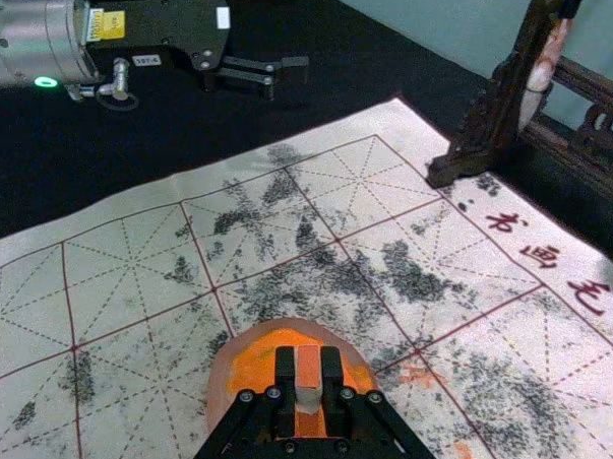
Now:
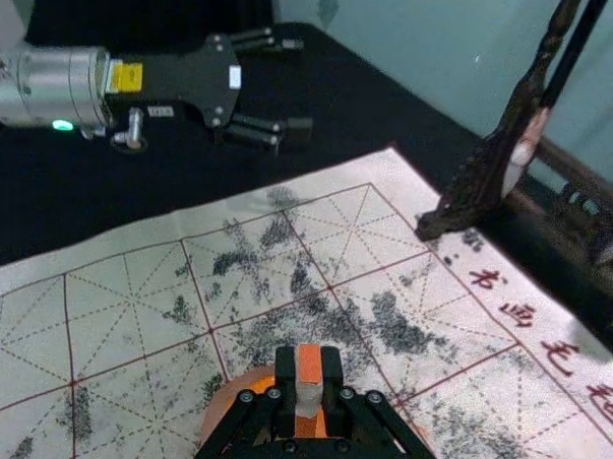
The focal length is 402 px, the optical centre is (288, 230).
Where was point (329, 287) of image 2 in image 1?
[337, 240]
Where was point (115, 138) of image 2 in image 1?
[100, 91]
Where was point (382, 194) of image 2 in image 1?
[389, 145]
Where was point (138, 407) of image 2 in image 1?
[142, 368]
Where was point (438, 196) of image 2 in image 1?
[449, 142]
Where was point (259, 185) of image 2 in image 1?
[259, 144]
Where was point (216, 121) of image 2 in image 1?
[204, 64]
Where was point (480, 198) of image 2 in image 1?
[494, 137]
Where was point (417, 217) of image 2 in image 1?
[427, 165]
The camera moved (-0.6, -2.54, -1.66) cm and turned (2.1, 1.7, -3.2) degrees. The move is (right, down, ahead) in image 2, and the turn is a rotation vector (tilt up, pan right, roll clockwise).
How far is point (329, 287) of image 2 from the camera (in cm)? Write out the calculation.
In image 1: (337, 240)
Lens distortion: small
With the camera's turn undone = (337, 240) rotated by (-2.1, -1.7, 3.2) degrees = (324, 257)
Shift in y = 257 − 287 = -30 px
Pixels from centre = 257 − 230 = 27 px
Depth = (focal length × move down − pixels from centre × move ahead) / shift = (402 × (-2.54) − 27 × (-1.66)) / (-30) = (-1021.08 − (-44.82)) / (-30) = -976.26 / (-30) = 32.5 cm
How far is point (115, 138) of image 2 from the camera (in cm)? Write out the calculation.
In image 1: (100, 91)
Lens distortion: small
With the camera's turn undone = (100, 91) rotated by (-2.1, -1.7, 3.2) degrees = (95, 95)
Shift in y = 95 − 138 = -43 px
Pixels from centre = 95 − 230 = -135 px
Depth = (focal length × move down − pixels from centre × move ahead) / shift = (402 × (-2.54) − (-135) × (-1.66)) / (-43) = (-1021.08 − 224.1) / (-43) = -1245.18 / (-43) = 29.0 cm
